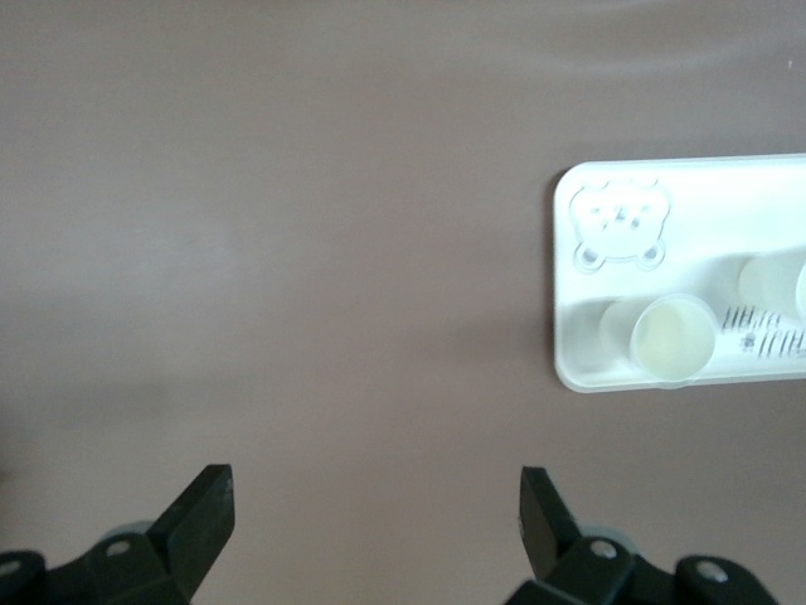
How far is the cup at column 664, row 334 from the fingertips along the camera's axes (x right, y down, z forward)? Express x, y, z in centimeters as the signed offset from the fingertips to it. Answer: (25.6, -3.7, 30.0)
